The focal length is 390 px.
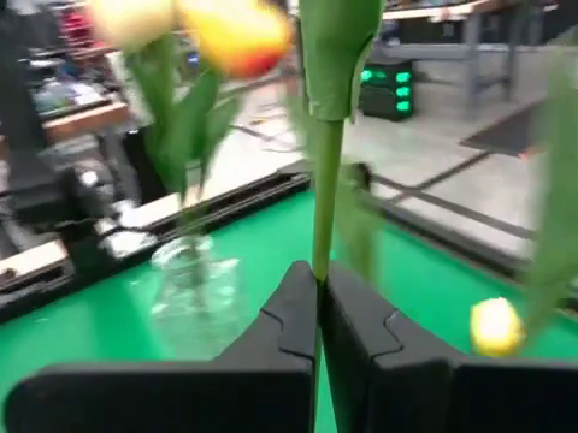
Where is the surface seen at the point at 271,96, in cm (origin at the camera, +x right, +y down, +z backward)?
(-20.0, -136.4, -443.7)

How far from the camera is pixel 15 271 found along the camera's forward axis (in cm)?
55.2

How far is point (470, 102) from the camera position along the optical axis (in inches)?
118.70

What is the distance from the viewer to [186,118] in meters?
0.208

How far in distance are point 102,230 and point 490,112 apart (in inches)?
127.04

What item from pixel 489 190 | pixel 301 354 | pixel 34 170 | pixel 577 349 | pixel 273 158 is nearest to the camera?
pixel 301 354

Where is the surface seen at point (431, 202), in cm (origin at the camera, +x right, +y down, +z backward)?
(76.0, -7.4, -211.0)

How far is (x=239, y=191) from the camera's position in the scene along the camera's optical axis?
651 millimetres

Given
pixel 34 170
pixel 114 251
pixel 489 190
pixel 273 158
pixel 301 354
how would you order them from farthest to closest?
pixel 273 158 > pixel 489 190 > pixel 114 251 > pixel 34 170 > pixel 301 354

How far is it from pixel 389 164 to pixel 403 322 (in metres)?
2.624

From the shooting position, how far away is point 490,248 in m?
0.428

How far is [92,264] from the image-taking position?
19.96 inches

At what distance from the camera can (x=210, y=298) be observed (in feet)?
1.016

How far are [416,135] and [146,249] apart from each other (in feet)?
8.980

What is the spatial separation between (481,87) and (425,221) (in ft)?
10.312

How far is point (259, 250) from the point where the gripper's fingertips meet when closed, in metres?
0.416

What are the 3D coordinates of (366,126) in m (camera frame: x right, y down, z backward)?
(0.645, -0.747, -3.273)

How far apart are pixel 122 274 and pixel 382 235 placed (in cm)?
35.1

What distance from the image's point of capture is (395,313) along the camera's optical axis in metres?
0.074

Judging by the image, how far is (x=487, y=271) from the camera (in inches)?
16.41

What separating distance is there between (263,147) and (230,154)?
10.68 inches

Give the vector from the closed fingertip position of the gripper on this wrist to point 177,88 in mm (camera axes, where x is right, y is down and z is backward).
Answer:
(-64, -84, -90)

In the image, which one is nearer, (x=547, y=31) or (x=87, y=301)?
(x=87, y=301)

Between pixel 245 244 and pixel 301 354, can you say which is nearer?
pixel 301 354

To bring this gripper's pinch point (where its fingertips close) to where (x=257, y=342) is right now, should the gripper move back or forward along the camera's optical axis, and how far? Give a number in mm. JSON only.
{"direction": "back", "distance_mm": 47}

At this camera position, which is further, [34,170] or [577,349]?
[34,170]

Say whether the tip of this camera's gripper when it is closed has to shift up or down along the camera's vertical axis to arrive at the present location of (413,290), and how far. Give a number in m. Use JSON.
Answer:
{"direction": "down", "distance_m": 0.059}
